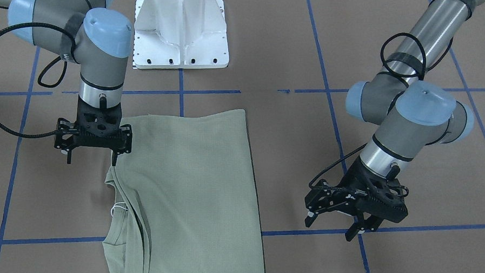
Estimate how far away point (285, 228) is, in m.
0.851
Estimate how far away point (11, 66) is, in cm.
100.6
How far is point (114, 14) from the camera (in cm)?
60.3
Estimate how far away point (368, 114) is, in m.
0.736
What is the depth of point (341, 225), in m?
0.859
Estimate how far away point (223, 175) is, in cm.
89.1
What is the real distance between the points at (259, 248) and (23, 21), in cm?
60.7
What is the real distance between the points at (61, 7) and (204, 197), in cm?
46.6
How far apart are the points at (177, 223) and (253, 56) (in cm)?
54.7
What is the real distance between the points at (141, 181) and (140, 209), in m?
0.070
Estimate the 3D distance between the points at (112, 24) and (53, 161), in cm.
42.7
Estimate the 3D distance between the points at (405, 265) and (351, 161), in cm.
27.0
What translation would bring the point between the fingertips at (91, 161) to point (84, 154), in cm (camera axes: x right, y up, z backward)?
-4.9, 2.5, -9.6
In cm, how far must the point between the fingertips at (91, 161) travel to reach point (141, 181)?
12.0
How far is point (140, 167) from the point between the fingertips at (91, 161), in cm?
12.2
